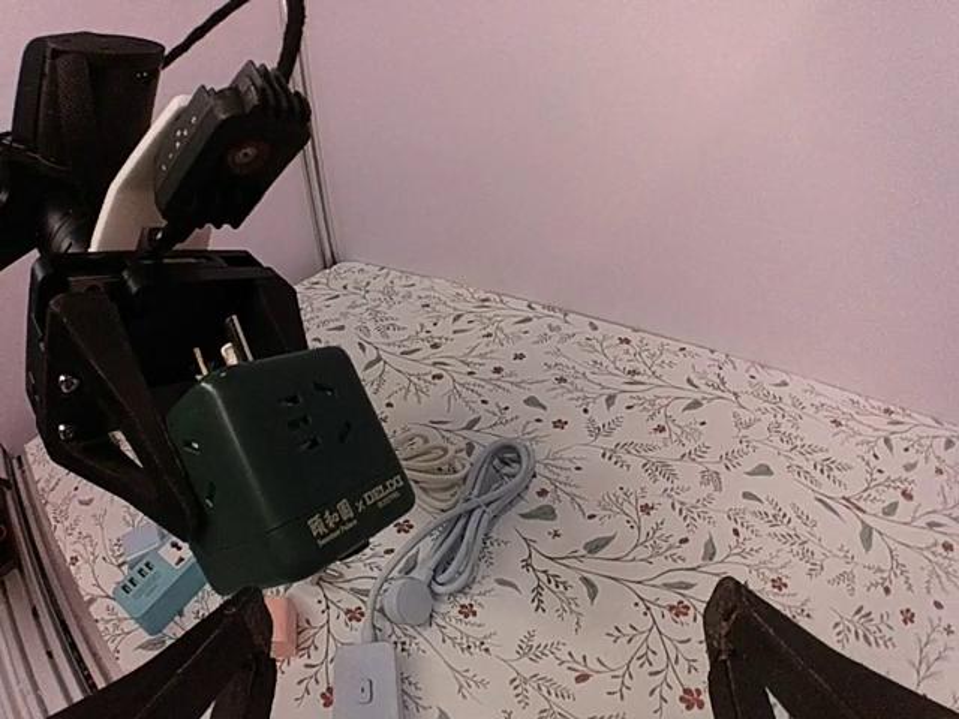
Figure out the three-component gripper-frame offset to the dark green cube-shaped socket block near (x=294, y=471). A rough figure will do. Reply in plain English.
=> Relative to the jaws and in their own frame, the dark green cube-shaped socket block near (x=294, y=471) is 5 cm left, 1 cm up and 3 cm forward.
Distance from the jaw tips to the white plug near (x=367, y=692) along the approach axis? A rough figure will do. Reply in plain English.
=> In the gripper's forward direction, the gap from the tips to the white plug near (x=367, y=692) measures 10 cm.
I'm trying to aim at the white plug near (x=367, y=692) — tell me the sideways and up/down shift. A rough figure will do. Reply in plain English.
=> The sideways and vertical offset from the gripper's axis to the white plug near (x=367, y=692) is 7 cm left and 23 cm down.
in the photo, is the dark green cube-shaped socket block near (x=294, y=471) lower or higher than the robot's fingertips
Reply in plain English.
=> In the photo, the dark green cube-shaped socket block near (x=294, y=471) appears higher than the robot's fingertips.
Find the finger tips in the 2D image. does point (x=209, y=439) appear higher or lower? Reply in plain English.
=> In the 2D image, point (x=209, y=439) appears higher than the finger tips.
